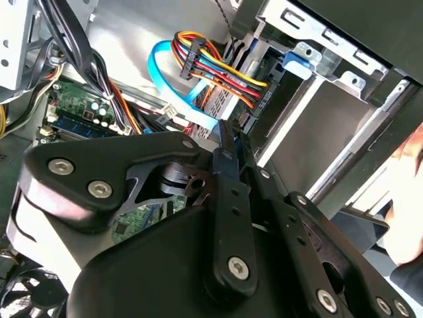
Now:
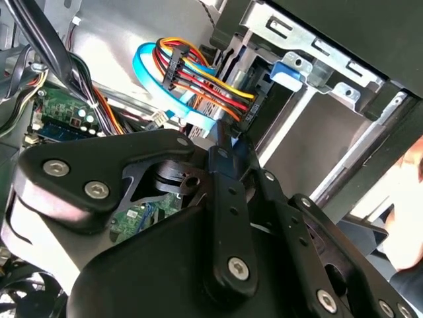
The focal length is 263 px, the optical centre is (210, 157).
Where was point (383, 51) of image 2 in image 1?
[388, 40]
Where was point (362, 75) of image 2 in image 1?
[368, 64]
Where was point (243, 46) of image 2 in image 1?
[254, 39]
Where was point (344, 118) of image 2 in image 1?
[349, 107]
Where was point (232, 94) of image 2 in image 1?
[247, 82]
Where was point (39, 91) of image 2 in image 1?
[54, 85]
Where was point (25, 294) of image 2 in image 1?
[38, 282]
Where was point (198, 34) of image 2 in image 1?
[208, 29]
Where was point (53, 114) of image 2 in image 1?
[66, 108]
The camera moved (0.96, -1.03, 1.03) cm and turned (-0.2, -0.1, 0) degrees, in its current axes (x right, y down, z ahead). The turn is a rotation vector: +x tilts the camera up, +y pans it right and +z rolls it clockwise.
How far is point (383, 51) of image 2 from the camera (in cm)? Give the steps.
Same point in image 1: (388, 40)
Lens distortion: small
Corrected for the turn = (388, 40) rotated by (0.2, 0.1, 0) degrees = (389, 39)
Parallax in y = 39 - 51 = -12 px
Pixels from centre = 39 - 157 = -118 px
Depth = (focal length × move down - pixels from centre × move ahead) / parallax = (263 × (-1.03) - (-118) × 1.03) / (-12) = (-270.89 - (-121.54)) / (-12) = -149.35 / (-12) = 12.4 cm
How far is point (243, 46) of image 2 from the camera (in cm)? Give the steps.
Same point in image 1: (254, 39)
Lens distortion: small
Corrected for the turn = (254, 39) rotated by (0.2, 0.1, 0) degrees = (255, 38)
Parallax in x = 255 - 243 = 12 px
Pixels from centre = 255 - 210 = 45 px
Depth = (focal length × move right - pixels from centre × move ahead) / parallax = (263 × 0.96 - 45 × 1.03) / 12 = (252.48 - 46.35) / 12 = 206.13 / 12 = 17.2 cm
